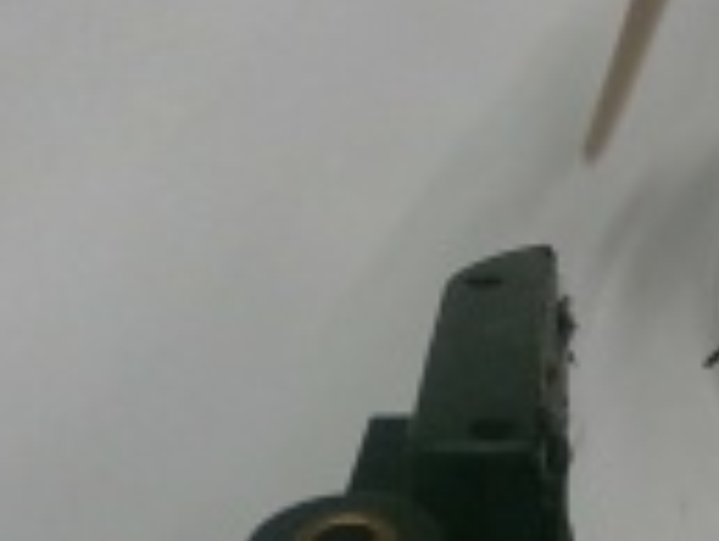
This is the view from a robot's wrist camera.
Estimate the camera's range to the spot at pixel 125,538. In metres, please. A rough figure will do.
That's 0.21 metres.
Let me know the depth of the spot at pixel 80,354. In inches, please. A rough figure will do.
Around 9 inches.
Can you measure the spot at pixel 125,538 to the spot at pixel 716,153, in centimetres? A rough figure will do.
The distance is about 14 centimetres.
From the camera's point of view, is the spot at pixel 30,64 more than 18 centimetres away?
Yes
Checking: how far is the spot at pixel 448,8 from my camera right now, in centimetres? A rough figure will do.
Roughly 27 centimetres from the viewpoint.
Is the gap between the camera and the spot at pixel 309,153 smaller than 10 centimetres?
No
